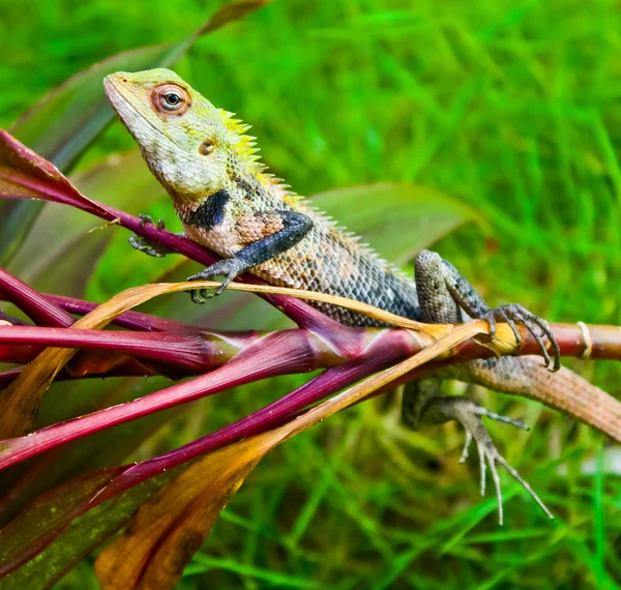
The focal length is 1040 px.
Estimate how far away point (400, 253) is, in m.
0.324
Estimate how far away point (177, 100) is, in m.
0.286
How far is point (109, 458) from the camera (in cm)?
28.9
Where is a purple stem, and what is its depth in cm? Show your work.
Position in the image: (267, 414)
Endpoints: (84, 507), (410, 343)
Size in pixels = √((410 - 84)² + (507 - 343)²) = 365 px
True size ≈ 8.5 cm
Depth = focal length × true size / size in pixels = 1040 × 8.5 / 365 = 24.2 cm
